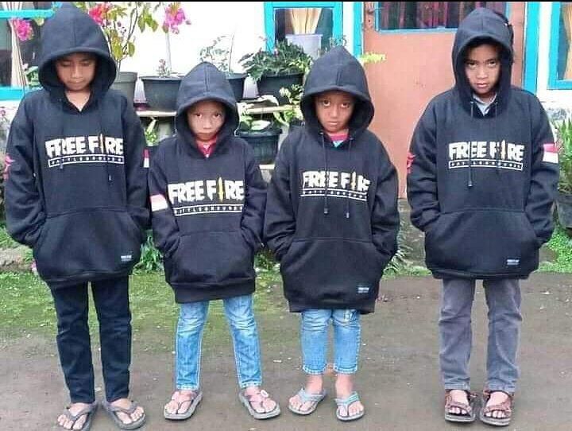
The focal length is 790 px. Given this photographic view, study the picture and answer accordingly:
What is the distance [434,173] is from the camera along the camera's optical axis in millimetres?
3365

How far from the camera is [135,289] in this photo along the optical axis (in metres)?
5.23

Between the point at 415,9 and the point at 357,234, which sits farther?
the point at 415,9

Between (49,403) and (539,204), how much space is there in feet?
7.84

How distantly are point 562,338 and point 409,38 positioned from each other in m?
3.08

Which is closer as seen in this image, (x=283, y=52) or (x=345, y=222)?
(x=345, y=222)

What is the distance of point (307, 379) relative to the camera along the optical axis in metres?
3.88

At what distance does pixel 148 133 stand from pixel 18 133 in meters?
2.54

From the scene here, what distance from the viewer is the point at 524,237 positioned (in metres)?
3.27

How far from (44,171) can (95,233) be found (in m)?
0.33

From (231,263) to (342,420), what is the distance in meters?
0.86

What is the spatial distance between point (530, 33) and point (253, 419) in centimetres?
426

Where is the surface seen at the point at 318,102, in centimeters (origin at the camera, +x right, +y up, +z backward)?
(14, 48, -339)

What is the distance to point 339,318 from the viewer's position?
348 centimetres

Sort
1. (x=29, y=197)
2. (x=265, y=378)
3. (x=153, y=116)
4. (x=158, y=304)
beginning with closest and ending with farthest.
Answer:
(x=29, y=197)
(x=265, y=378)
(x=158, y=304)
(x=153, y=116)

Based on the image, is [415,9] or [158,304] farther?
[415,9]

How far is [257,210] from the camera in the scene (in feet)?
11.2

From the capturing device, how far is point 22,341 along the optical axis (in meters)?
4.44

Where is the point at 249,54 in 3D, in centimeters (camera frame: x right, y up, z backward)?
(-29, 128, -630)

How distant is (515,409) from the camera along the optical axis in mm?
3586

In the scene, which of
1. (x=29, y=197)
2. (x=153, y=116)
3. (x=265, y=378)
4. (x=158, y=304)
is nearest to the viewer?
(x=29, y=197)

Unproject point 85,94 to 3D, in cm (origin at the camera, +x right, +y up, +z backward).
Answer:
(-84, 51, -331)

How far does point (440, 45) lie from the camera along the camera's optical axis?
648 cm
